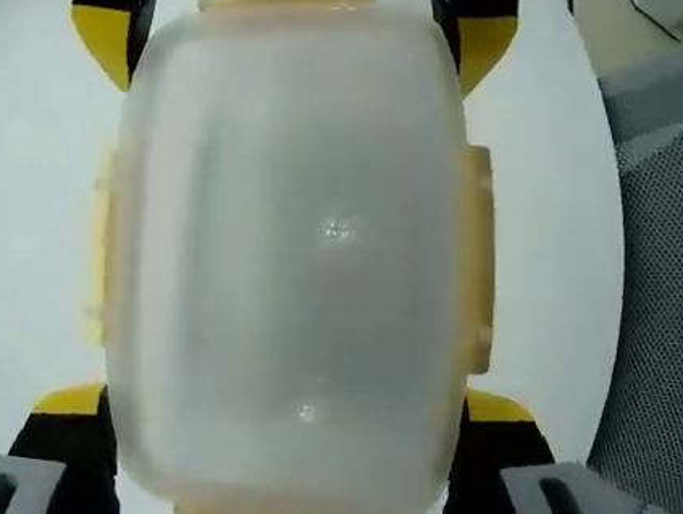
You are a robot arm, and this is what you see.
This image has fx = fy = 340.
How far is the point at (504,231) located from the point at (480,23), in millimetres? about 111 millimetres
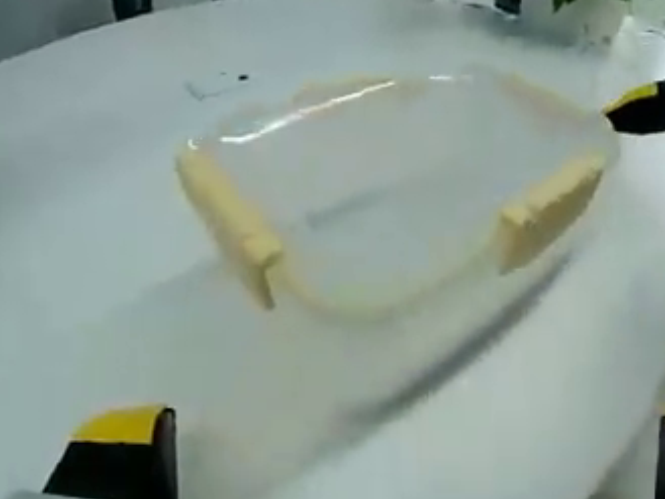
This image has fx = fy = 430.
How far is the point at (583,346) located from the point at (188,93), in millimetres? about 381 millimetres
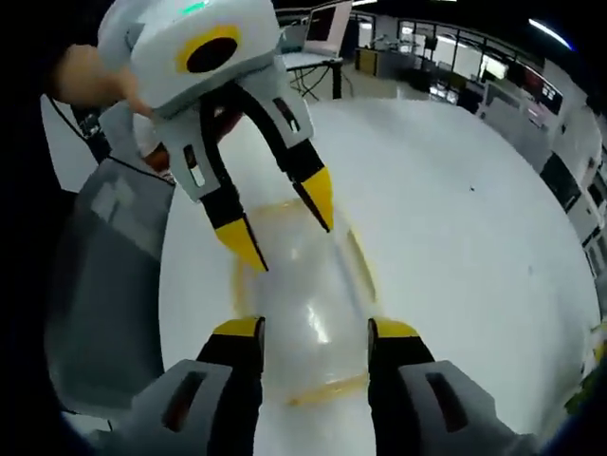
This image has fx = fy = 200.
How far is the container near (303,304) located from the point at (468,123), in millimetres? about 861 millimetres
